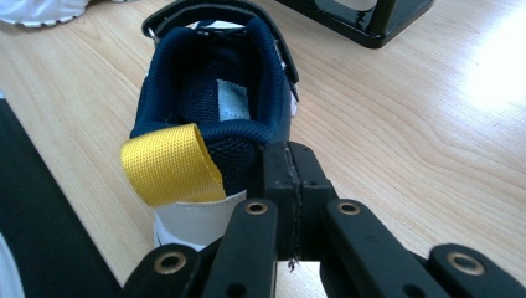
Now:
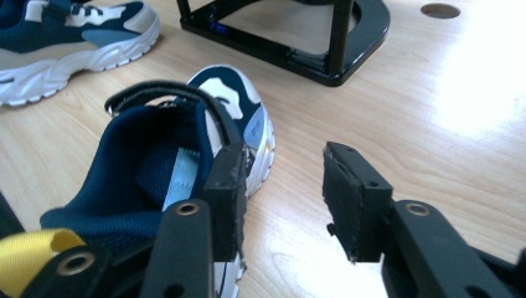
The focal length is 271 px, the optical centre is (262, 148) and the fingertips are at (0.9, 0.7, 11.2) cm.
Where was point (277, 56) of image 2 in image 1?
[315, 8]
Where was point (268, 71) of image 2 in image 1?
[302, 23]
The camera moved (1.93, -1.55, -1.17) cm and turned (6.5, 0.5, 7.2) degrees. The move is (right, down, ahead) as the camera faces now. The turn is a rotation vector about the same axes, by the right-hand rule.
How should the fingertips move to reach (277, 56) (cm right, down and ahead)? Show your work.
In image 1: (315, 8)
Lens distortion: small
With the camera's turn undone = (315, 8) rotated by (-6.5, -0.5, -7.2) degrees = (295, 40)
Parallax in x = 295 - 277 = 18 px
Pixels from centre = 295 - 262 = 33 px
Depth = (focal length * move right - pixels from centre * move ahead) / parallax = (271 * 1.93 - 33 * (-1.17)) / 18 = (523.03 - (-38.61)) / 18 = 561.64 / 18 = 31.2 cm
Right of the camera = (x - centre x) * depth / focal length = (277 - 262) * 31.2 / 271 = 1.7 cm
Down from the camera = (y - centre y) * depth / focal length = (56 - 148) * 31.2 / 271 = -10.6 cm
Offset = (right, down, depth) - fingertips = (1.7, -10.6, 31.2) - (0.9, 0.7, 11.2) = (0.8, -11.3, 20.0) cm
Is that point where the fingertips would close? no
